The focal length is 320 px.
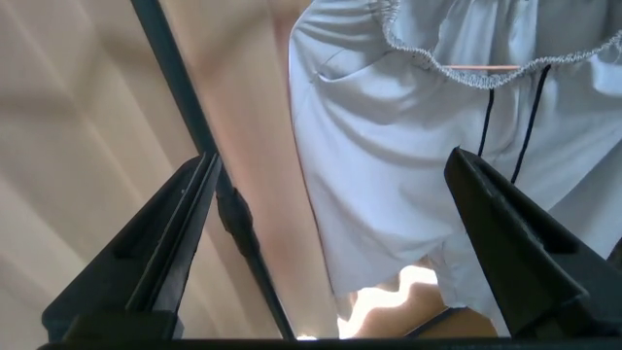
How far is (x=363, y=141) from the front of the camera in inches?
15.77

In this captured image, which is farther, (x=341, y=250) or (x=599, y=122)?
(x=341, y=250)

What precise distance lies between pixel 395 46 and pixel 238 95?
0.719ft

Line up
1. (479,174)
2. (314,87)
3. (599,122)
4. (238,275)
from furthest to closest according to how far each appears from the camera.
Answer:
1. (238,275)
2. (314,87)
3. (599,122)
4. (479,174)

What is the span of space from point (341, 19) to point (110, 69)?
260 millimetres

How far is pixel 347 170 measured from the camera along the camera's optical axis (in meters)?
0.429

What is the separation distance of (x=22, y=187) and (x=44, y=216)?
44 millimetres

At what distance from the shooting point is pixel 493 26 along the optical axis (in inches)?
10.95

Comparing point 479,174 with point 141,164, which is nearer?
point 479,174

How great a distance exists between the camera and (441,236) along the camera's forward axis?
41.6 cm

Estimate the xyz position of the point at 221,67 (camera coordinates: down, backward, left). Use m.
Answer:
(-0.136, -0.402, 0.109)

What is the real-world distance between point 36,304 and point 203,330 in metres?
0.289

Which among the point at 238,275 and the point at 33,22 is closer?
the point at 33,22

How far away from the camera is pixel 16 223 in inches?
14.72

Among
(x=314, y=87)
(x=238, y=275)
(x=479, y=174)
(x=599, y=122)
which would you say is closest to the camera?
(x=479, y=174)

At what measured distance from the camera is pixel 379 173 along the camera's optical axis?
1.378 ft

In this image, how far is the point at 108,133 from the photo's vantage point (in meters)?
0.369

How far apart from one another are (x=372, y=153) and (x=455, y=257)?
19.2 centimetres

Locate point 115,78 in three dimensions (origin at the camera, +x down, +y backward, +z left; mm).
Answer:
(-110, -358, 219)

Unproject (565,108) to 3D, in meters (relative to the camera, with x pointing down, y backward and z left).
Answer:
(-0.056, -0.267, -0.222)

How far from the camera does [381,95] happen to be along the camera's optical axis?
331mm

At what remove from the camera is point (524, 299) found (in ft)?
0.327

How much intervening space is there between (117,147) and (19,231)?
156mm
